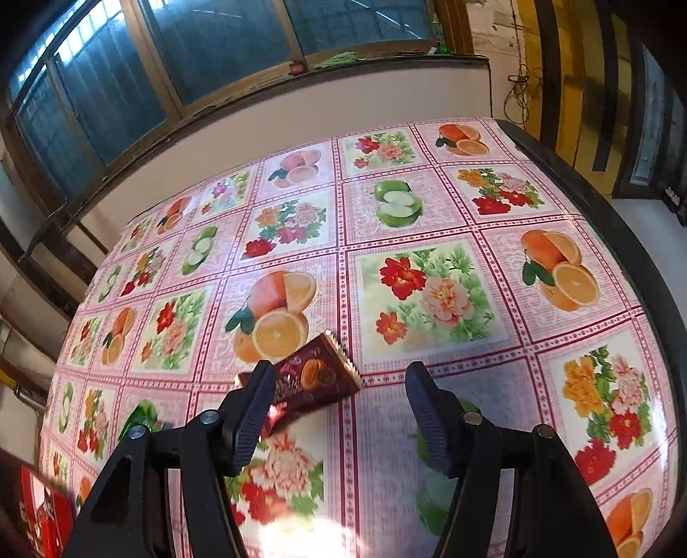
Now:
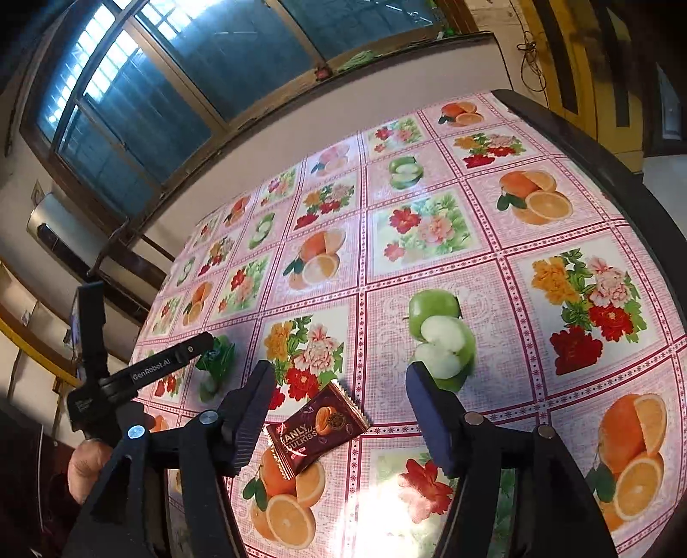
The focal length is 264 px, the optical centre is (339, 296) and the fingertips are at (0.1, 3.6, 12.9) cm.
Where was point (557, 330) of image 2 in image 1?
[582, 445]
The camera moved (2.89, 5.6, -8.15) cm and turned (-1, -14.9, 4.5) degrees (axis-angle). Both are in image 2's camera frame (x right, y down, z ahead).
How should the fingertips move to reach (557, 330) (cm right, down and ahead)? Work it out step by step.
Match in image 1: (582, 445)
Lens distortion: too large to triangulate
Depth by eye ≈ 12.8 cm
Right of the camera ≈ 14.3 cm
Down from the camera ≈ 2.2 cm
From the fingertips = (right, down, depth) − fingertips = (14.3, 2.2, 12.8) − (0.1, 3.6, 12.9) = (14.2, -1.4, -0.1) cm
Between the fingers? no
